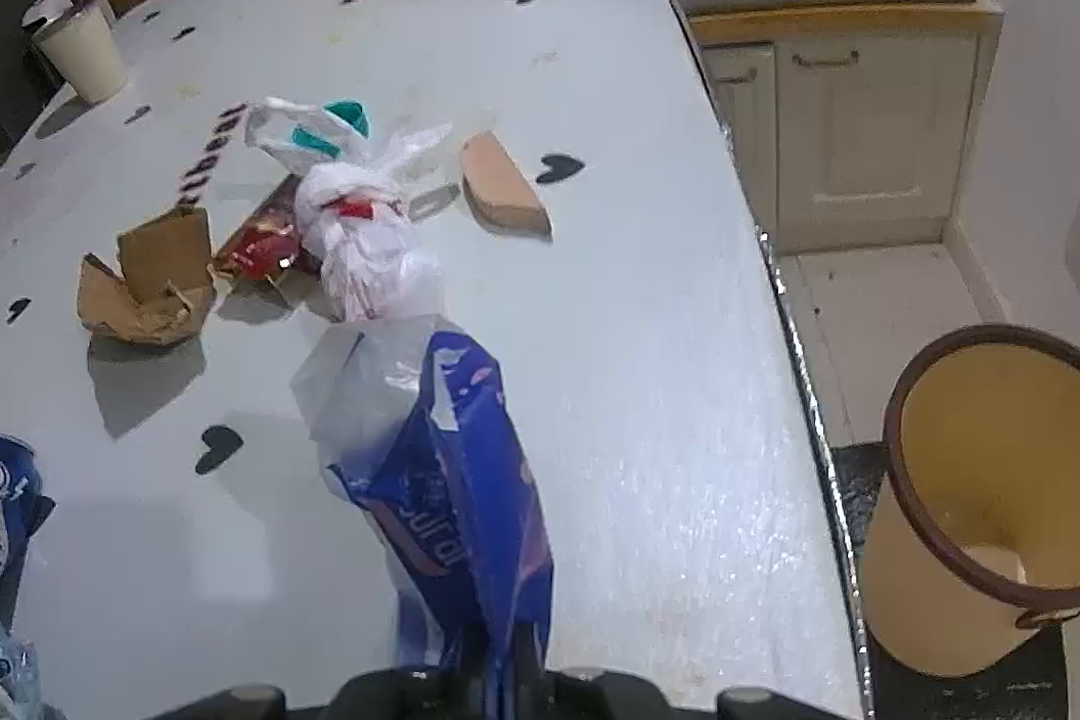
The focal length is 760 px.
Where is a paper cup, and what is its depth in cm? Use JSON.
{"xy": [79, 42], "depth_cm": 59.6}
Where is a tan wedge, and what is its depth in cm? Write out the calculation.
Location: (503, 200)
Edges: (474, 217), (525, 177)
Size in the image = sqrt((525 - 474)^2 + (217 - 177)^2) = 65 px
Real size ≈ 3.2 cm
Depth = focal length * real size / size in the image = 760 * 3.2 / 65 = 37.4 cm
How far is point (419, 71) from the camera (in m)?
0.491
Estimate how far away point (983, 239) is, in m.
1.072
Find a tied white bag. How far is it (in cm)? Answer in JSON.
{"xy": [365, 252], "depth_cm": 31.1}
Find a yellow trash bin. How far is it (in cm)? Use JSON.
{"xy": [1009, 497], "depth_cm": 64.3}
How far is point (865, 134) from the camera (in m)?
1.047
